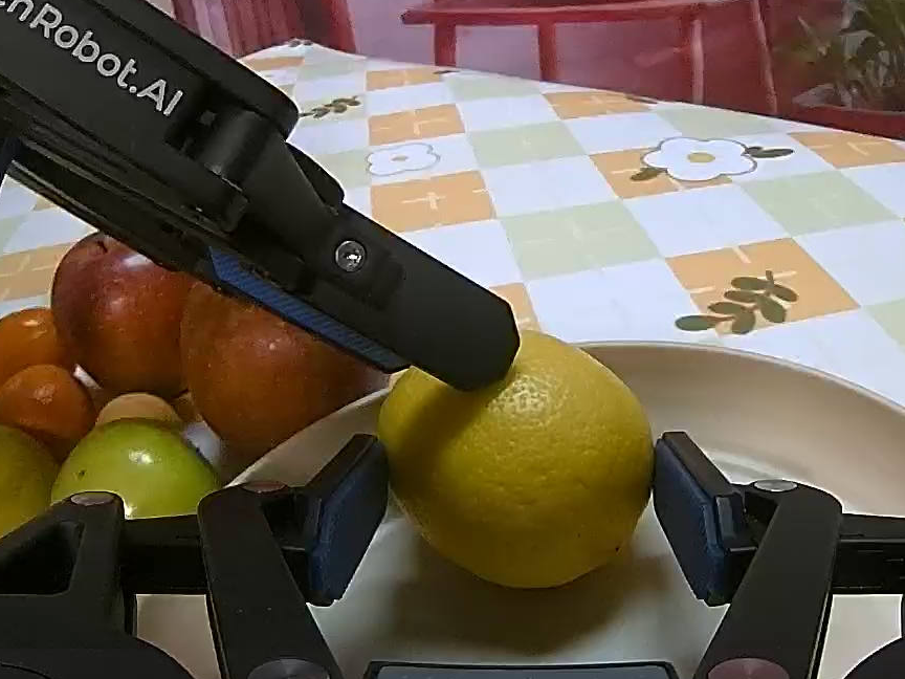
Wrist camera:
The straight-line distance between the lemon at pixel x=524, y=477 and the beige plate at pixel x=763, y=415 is 8.9 centimeters.
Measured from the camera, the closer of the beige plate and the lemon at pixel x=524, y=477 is the lemon.
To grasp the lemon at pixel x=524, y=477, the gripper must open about 4.8 centimeters.
